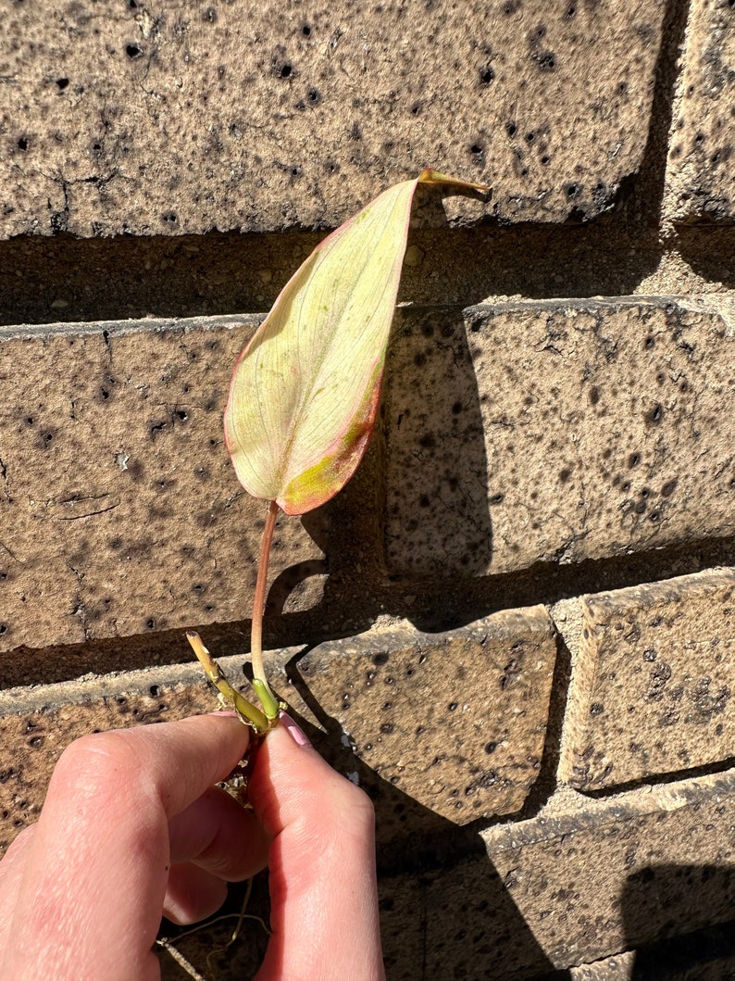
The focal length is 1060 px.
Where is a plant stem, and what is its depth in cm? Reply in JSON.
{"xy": [257, 618], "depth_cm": 23.5}
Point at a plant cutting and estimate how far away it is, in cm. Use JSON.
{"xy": [316, 389], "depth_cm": 21.9}
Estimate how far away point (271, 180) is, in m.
0.226
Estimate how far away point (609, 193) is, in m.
0.242
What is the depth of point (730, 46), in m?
0.234
